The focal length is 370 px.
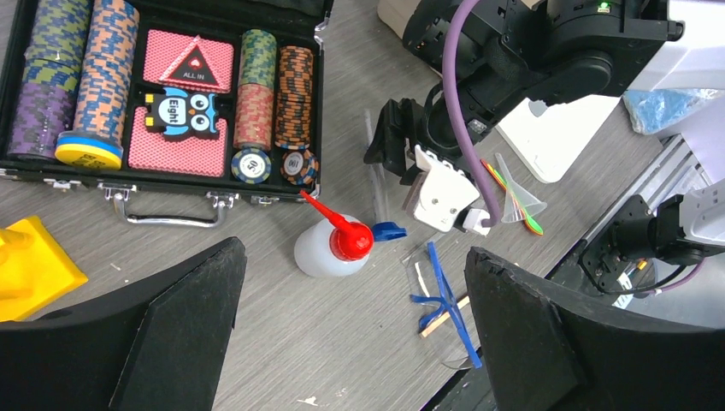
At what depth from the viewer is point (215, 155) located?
0.396m

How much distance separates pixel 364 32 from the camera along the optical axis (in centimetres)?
51.9

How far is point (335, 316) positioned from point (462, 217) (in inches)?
7.89

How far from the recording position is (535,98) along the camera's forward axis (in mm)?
286

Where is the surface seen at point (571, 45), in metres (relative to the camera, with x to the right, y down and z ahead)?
(0.138, -0.106, 0.242)

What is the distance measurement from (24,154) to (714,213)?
728 mm

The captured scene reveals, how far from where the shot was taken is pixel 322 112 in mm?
473

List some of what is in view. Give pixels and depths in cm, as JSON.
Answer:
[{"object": "red-capped squeeze bottle", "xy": [321, 253], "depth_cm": 33.4}]

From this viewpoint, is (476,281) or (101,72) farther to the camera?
(101,72)

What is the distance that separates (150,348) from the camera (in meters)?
0.081

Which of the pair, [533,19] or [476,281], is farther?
[533,19]

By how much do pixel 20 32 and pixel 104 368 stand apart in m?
0.426

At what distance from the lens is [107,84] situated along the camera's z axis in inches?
13.78

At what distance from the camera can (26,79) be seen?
32.9 centimetres

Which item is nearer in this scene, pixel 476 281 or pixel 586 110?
pixel 476 281

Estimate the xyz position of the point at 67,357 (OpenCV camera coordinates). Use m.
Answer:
(-0.047, 0.024, 0.058)

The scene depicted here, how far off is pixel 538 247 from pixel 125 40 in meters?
0.584

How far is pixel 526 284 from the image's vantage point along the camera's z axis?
0.098 m
